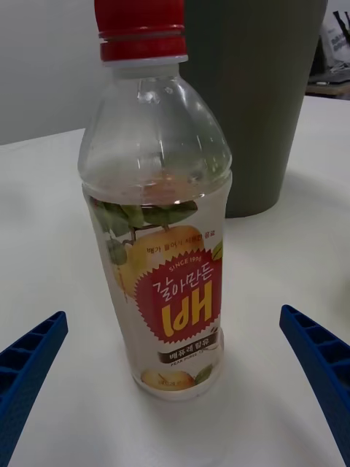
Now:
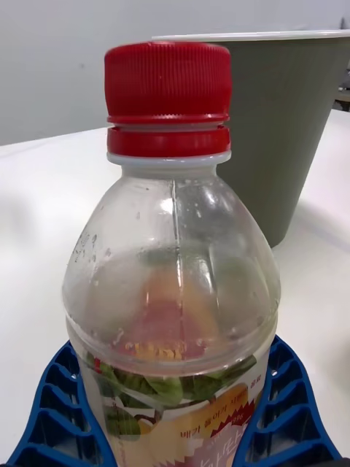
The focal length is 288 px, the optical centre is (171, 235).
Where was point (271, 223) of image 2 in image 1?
[263, 183]
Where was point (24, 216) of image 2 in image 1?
[20, 202]
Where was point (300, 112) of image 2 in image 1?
[281, 62]
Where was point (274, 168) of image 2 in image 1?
[261, 121]
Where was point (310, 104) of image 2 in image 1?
[291, 53]
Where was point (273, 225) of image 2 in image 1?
[266, 185]
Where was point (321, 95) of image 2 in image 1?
[301, 45]
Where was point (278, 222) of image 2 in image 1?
[270, 182]
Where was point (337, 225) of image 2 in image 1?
[328, 187]
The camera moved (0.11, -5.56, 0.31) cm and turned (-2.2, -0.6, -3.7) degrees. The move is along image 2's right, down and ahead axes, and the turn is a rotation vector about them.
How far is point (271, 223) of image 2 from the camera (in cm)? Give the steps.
Match in image 1: (263, 183)
Lens distortion: small
Corrected for the turn = (263, 183) rotated by (2.2, 0.6, 3.7) degrees = (271, 178)
Parallax in y = 178 − 223 = -45 px
Pixels from centre = 178 − 235 = -57 px
Depth = (focal length × move down − pixels from centre × move ahead) ÷ parallax = (288 × (-5.56) − (-57) × 0.31) ÷ (-45) = (-1601.28 − (-17.67)) ÷ (-45) = -1583.61 ÷ (-45) = 35.2 cm
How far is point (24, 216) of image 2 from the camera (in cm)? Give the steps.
Match in image 1: (20, 202)
Lens distortion: small
Corrected for the turn = (20, 202) rotated by (2.2, 0.6, 3.7) degrees = (26, 181)
Parallax in y = 181 − 216 = -35 px
Pixels from centre = 181 − 235 = -54 px
Depth = (focal length × move down − pixels from centre × move ahead) ÷ parallax = (288 × (-5.56) − (-54) × 0.31) ÷ (-35) = (-1601.28 − (-16.74)) ÷ (-35) = -1584.54 ÷ (-35) = 45.3 cm
